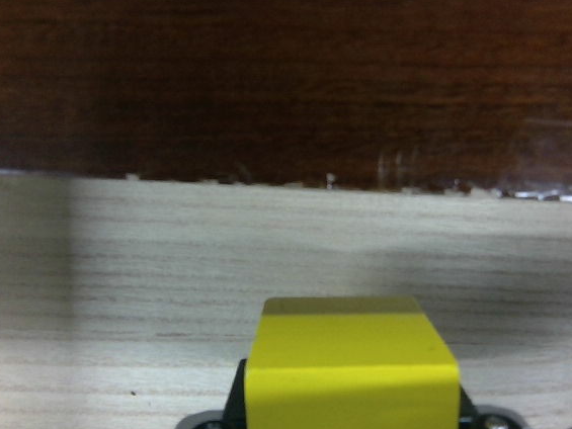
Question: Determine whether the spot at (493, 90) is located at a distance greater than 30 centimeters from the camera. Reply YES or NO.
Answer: NO

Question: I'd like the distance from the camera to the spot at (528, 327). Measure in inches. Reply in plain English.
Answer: Looking through the camera, the spot at (528, 327) is about 8.1 inches away.

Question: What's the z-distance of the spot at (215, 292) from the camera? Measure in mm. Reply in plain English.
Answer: Looking through the camera, the spot at (215, 292) is about 205 millimeters away.

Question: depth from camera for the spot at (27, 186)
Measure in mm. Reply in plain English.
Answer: Measured from the camera, the spot at (27, 186) is 203 millimeters away.

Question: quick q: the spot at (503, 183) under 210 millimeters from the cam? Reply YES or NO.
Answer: YES

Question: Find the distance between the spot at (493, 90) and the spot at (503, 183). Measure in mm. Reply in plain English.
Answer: Measured point to point, the spot at (493, 90) and the spot at (503, 183) are 22 millimeters apart.

